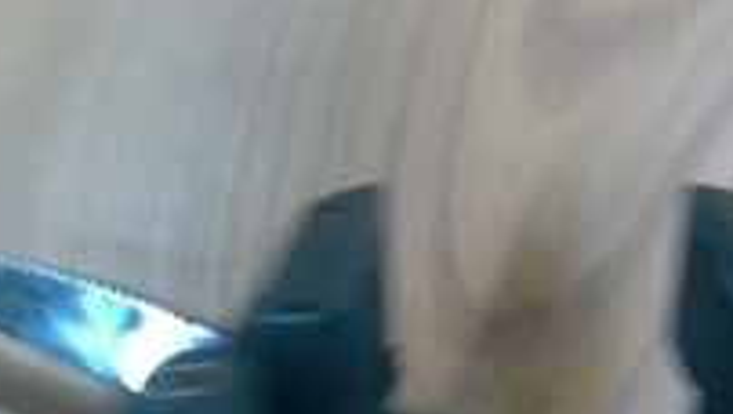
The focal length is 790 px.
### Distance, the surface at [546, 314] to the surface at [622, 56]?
About 1.9 inches

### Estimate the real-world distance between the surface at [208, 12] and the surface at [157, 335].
About 2.3 inches

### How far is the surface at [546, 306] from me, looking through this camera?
About 5.4 inches

